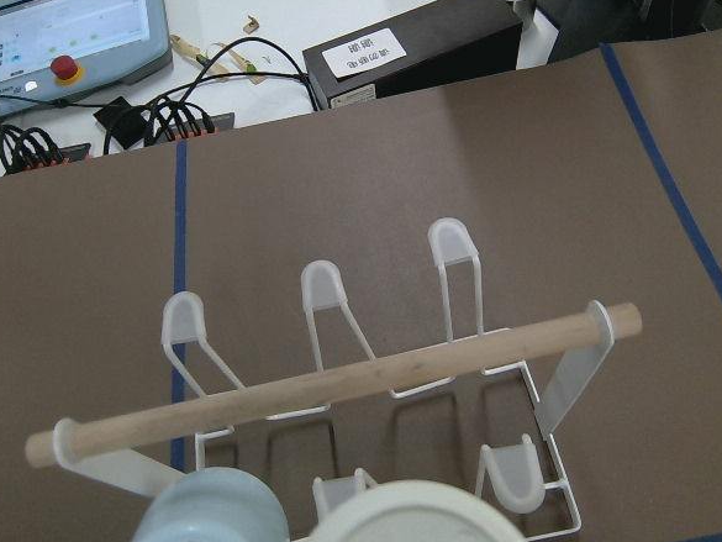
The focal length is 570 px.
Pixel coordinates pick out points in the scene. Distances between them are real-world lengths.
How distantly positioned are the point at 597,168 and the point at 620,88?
0.090m

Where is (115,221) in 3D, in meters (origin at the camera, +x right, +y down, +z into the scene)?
(-0.214, -0.043, 0.497)

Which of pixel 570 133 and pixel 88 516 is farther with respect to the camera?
pixel 570 133

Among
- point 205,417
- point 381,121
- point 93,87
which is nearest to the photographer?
point 205,417

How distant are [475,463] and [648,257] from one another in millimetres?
201

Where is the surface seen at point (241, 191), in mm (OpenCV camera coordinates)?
(-104, -69, 496)

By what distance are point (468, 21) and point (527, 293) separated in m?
0.343

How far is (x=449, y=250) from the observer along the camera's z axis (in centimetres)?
27.0

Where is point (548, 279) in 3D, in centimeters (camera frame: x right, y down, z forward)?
(14.0, 0.6, 42.5)

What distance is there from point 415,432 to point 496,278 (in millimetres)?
131

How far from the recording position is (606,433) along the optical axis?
0.371 metres

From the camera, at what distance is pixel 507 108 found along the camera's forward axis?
0.503 m

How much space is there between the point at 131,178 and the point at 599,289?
16.05 inches

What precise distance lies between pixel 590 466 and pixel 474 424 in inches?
2.97

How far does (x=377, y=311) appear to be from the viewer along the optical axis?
429mm

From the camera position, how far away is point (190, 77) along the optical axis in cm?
72.0

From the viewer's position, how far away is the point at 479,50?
0.609 metres

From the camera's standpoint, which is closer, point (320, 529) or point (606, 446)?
point (320, 529)

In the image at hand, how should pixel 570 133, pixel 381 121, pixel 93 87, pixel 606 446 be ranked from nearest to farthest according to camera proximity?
pixel 606 446, pixel 570 133, pixel 381 121, pixel 93 87

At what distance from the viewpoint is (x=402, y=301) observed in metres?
0.430

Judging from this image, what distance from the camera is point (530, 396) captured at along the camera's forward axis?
0.387m

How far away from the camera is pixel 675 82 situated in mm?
494

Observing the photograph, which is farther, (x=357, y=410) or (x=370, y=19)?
(x=370, y=19)
